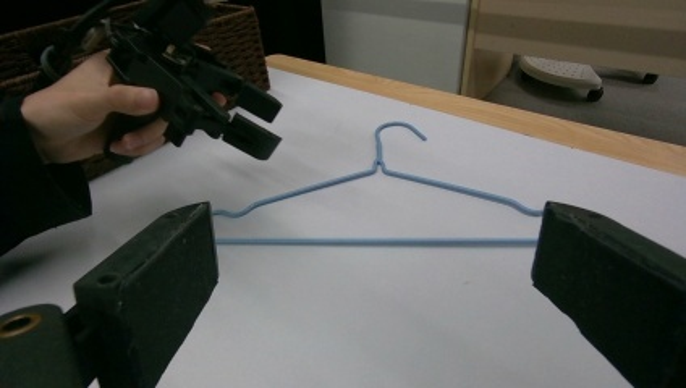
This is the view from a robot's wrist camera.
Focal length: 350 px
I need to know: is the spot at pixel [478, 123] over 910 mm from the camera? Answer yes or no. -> No.
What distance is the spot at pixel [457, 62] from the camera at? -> Approx. 1452 mm.
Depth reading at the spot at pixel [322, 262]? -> Approx. 286 mm.
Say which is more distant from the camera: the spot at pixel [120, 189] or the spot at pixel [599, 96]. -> The spot at pixel [599, 96].
